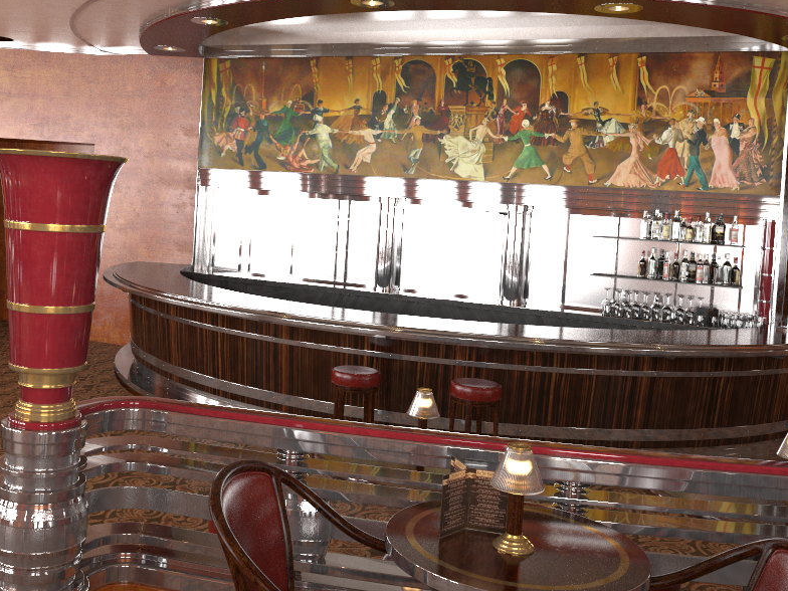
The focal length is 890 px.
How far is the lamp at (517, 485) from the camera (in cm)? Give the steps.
Edges: (517, 442), (517, 556)
True size ≈ 27.8 cm
Size in pixels = 556 - 442 = 114 px
Depth = focal length * true size / size in pixels = 890 * 27.8 / 114 = 217.0 cm
